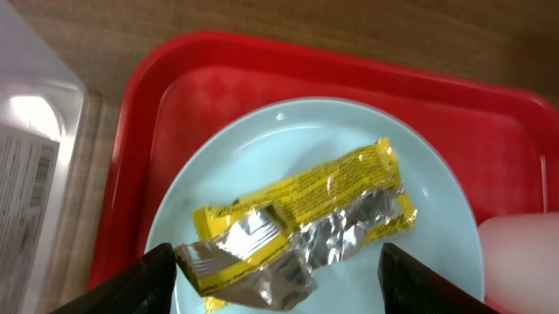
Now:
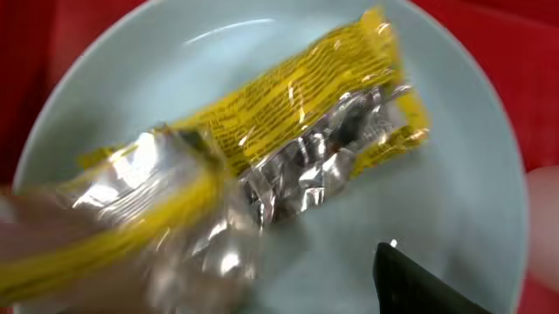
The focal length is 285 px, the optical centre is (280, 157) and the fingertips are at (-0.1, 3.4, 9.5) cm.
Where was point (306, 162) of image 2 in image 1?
[332, 231]
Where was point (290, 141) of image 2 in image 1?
[326, 217]
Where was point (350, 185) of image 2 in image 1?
[362, 250]
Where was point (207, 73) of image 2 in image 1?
[271, 161]
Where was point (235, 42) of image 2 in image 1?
[293, 140]
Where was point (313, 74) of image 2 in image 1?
[344, 176]
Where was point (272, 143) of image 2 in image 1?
[313, 216]
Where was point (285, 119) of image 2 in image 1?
[323, 202]
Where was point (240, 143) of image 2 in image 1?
[291, 213]
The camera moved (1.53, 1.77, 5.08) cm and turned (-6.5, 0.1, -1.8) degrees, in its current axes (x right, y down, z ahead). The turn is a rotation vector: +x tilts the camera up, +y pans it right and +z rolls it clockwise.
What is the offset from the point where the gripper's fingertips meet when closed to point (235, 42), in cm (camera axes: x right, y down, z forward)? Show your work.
Same point in image 1: (293, 140)
Lens distortion: small
With the camera's turn undone = (293, 140) rotated by (6.5, -0.1, 1.8) degrees = (294, 108)
Shift in y = 108 − 42 = 66 px
Pixels from centre = 108 − 157 = -49 px
Depth = (focal length × move down − pixels from centre × move ahead) / shift = (285 × 1.77 − (-49) × 5.08) / 66 = (504.45 − (-248.92)) / 66 = 753.37 / 66 = 11.4 cm
Right of the camera = (x − centre x) × depth / focal length = (235 − 280) × 11.4 / 285 = -1.8 cm
Down from the camera = (y − centre y) × depth / focal length = (42 − 157) × 11.4 / 285 = -4.6 cm
From the fingertips = (right, down, depth) − fingertips = (-1.8, -4.6, 11.4) − (-0.1, 3.4, 9.5) = (-1.7, -8.0, 1.9) cm
Is that point where the fingertips would close? no
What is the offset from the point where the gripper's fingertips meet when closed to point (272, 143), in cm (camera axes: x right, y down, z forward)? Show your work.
Same point in image 1: (313, 216)
Lens distortion: small
With the camera's turn undone = (313, 216) rotated by (6.5, -0.1, 1.8) degrees = (311, 184)
Shift in y = 184 − 143 = 41 px
Pixels from centre = 184 − 157 = 27 px
Depth = (focal length × move down − pixels from centre × move ahead) / shift = (285 × 1.77 − 27 × 5.08) / 41 = (504.45 − 137.16) / 41 = 367.29 / 41 = 9.0 cm
Right of the camera = (x − centre x) × depth / focal length = (272 − 280) × 9.0 / 285 = -0.3 cm
Down from the camera = (y − centre y) × depth / focal length = (143 − 157) × 9.0 / 285 = -0.4 cm
From the fingertips = (right, down, depth) − fingertips = (-0.3, -0.4, 9.0) − (-0.1, 3.4, 9.5) = (-0.2, -3.8, -0.5) cm
Is that point where the fingertips would close? no
